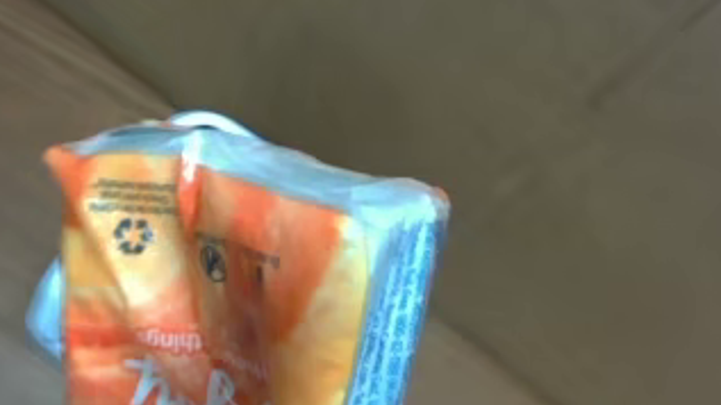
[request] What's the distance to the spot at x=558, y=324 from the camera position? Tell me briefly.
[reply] The spot at x=558, y=324 has a depth from the camera of 43.0 centimetres.
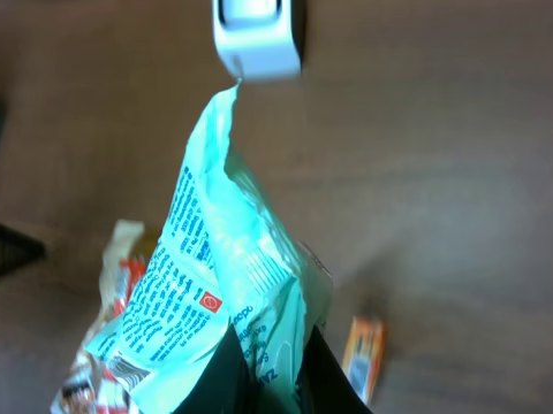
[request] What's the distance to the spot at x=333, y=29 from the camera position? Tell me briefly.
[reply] The spot at x=333, y=29 has a depth from the camera of 42.2 centimetres.
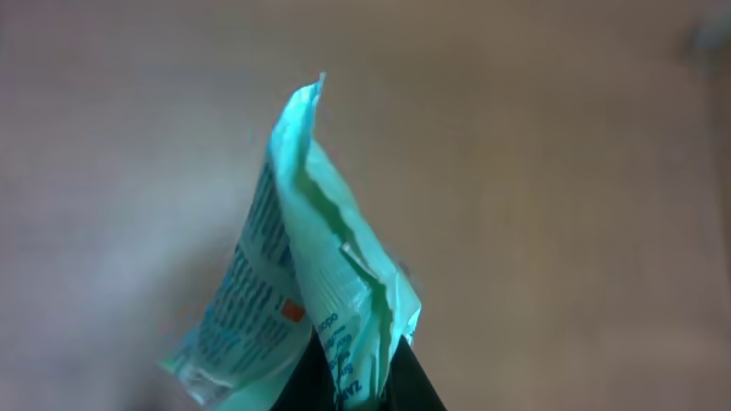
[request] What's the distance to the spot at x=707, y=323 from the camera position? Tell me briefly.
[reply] The spot at x=707, y=323 has a depth from the camera of 47.6 centimetres.
